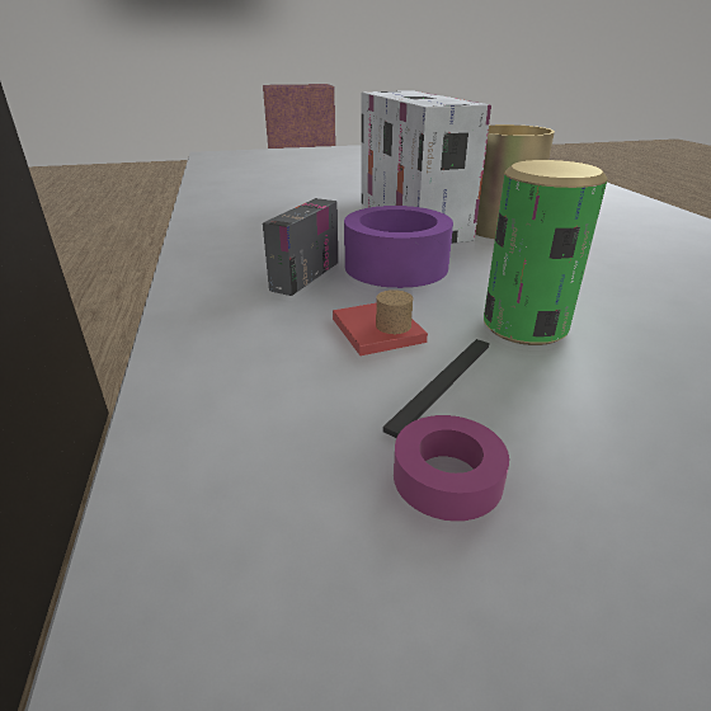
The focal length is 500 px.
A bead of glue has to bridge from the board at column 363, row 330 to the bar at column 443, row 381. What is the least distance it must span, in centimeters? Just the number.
3.1
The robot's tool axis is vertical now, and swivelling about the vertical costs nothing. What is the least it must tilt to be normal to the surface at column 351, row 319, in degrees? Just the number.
1
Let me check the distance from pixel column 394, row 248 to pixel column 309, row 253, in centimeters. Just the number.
7.9
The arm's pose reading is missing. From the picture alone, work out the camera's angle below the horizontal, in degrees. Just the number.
32
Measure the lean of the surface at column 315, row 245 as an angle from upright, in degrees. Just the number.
0
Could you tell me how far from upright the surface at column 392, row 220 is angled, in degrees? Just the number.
0
